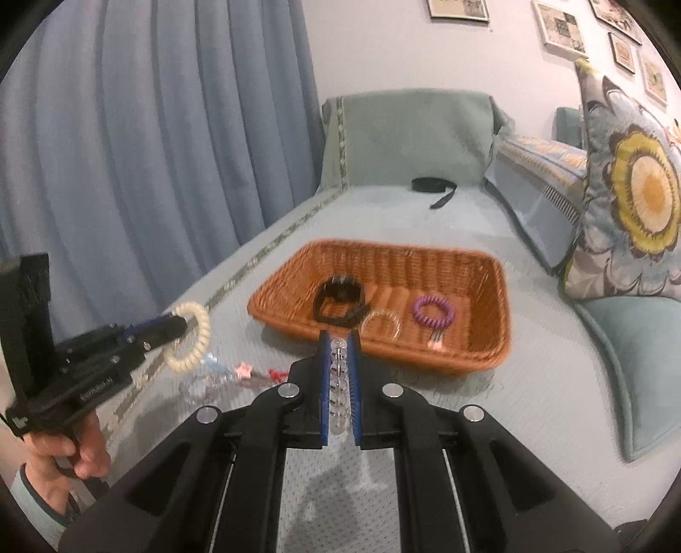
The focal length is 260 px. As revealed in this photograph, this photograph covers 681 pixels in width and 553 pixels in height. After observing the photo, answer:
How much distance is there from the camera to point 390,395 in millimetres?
76

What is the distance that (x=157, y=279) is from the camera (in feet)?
1.722

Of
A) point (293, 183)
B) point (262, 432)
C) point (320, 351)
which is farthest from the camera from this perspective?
point (293, 183)

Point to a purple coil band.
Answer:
(433,312)

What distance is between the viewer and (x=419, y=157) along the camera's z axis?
3.279 ft

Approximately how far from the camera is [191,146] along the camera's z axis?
1.831ft

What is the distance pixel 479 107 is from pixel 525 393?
44.87 inches

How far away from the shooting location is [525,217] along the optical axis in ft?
1.720

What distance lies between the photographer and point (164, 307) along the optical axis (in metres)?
0.548

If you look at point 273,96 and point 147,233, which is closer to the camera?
point 147,233

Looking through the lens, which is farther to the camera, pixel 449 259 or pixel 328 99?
pixel 328 99

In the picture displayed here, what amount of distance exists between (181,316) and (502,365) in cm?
32.6

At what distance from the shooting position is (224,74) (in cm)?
56.3

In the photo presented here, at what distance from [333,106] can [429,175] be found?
55.3cm

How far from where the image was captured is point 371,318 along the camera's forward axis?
311 millimetres

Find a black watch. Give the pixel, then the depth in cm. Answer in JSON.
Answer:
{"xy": [341, 303], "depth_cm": 34.4}

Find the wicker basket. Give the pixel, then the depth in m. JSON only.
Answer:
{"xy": [490, 298], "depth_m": 0.271}

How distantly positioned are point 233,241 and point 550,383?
819 millimetres

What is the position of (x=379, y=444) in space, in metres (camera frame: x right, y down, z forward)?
(0.012, 0.050, 0.066)

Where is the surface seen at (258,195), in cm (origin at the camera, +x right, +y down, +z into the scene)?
(-29.1, -28.8, 88.0)
